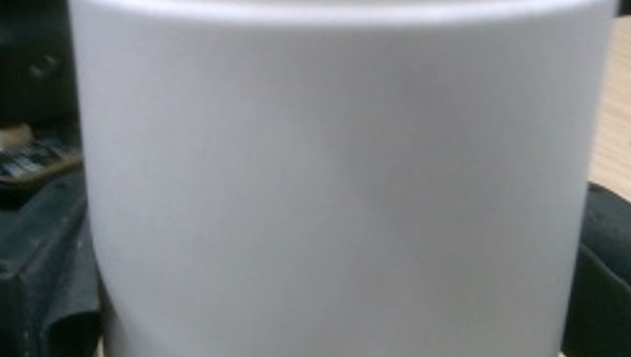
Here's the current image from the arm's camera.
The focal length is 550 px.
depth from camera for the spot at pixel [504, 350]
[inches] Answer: approx. 2.5 inches
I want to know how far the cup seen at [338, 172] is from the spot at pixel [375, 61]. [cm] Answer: approx. 1.0 centimetres
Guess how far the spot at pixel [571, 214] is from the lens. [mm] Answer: approx. 65 millimetres
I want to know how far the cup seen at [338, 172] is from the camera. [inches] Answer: approx. 1.9 inches
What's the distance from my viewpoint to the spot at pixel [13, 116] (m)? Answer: approx. 0.135 metres
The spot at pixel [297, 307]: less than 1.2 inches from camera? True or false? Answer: false
